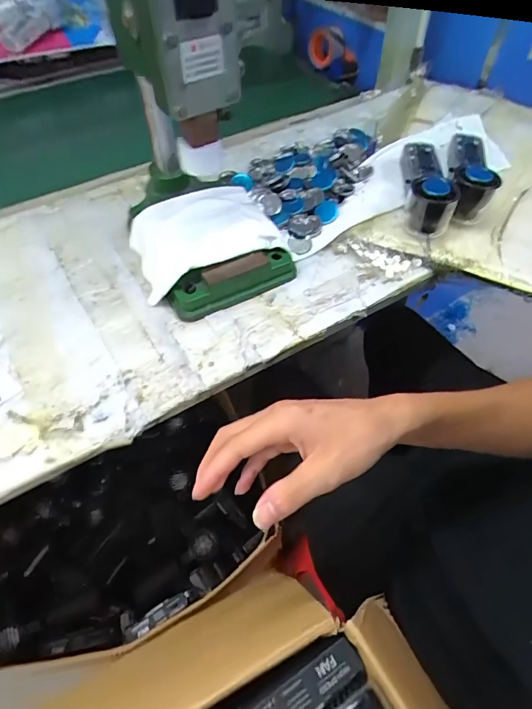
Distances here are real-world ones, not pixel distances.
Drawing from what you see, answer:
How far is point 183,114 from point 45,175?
0.625 m

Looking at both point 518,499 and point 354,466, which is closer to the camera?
point 354,466

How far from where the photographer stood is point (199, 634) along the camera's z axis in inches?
16.17

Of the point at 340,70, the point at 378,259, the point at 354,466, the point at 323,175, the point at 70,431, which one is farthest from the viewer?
the point at 340,70

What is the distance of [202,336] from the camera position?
0.478 m

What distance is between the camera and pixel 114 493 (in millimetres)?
891

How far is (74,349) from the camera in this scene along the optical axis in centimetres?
45.8

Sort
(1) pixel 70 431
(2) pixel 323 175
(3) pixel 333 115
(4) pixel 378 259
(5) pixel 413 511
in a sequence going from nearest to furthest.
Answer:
(1) pixel 70 431, (5) pixel 413 511, (4) pixel 378 259, (2) pixel 323 175, (3) pixel 333 115

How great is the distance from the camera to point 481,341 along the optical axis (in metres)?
1.349

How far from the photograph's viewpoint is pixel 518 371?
128.8cm

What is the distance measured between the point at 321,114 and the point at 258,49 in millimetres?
161

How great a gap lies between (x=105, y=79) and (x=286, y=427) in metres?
0.712

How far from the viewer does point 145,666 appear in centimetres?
39.7

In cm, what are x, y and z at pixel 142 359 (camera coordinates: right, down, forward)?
(-13.0, 0.6, 44.0)

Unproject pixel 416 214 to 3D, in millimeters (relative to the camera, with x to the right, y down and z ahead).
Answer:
(184, -171, 512)

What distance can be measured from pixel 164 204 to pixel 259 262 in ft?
0.464

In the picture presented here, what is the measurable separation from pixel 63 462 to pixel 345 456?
0.899 feet

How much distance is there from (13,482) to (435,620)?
16.87 inches

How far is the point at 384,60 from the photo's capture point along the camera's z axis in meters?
0.660

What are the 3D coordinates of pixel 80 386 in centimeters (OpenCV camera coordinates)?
(-19.3, 3.3, 43.7)

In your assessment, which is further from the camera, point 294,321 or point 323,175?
point 323,175

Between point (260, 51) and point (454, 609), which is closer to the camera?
point (454, 609)

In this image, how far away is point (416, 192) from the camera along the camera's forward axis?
48.2 cm
